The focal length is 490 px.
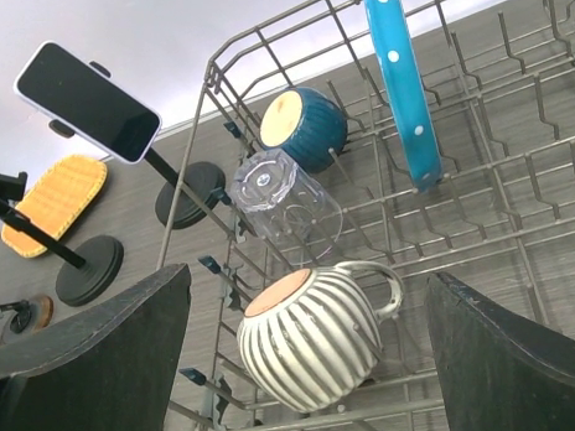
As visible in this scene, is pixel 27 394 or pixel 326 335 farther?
pixel 326 335

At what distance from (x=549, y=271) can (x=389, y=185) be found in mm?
189

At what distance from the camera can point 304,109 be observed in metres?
0.473

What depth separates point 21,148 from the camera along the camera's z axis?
3.119 ft

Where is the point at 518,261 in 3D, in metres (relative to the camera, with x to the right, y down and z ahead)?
(0.198, 0.040, 0.403)

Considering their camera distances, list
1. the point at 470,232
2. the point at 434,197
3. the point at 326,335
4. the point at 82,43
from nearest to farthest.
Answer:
the point at 326,335, the point at 470,232, the point at 434,197, the point at 82,43

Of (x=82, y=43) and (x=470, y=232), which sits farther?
(x=82, y=43)

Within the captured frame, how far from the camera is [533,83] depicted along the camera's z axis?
1.667 feet

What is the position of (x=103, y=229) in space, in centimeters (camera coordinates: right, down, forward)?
(-28.2, 2.2, 76.1)

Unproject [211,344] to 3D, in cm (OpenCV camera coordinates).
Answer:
(-8.1, 13.8, 51.8)

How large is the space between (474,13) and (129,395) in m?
0.675

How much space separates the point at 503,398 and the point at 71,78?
22.21 inches

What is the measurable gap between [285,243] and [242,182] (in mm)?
68

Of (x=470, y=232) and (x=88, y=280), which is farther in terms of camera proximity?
(x=88, y=280)

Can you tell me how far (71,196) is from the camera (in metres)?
0.863

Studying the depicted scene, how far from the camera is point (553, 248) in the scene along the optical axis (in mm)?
395

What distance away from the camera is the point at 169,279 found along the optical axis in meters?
0.134

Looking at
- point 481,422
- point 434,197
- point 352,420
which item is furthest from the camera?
point 434,197

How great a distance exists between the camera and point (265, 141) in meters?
0.499

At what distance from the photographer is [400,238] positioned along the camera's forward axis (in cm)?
46.2

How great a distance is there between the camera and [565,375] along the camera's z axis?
0.067m

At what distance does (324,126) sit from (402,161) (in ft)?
0.353

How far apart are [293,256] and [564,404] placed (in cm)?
40.1
